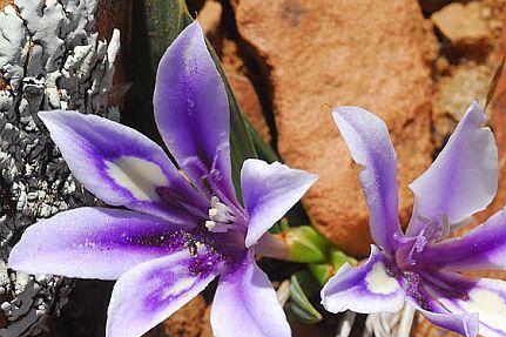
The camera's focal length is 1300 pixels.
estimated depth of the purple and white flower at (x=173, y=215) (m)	0.18
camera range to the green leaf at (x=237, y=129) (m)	0.20
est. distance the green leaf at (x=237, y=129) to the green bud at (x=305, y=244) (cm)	2
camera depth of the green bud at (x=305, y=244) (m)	0.20
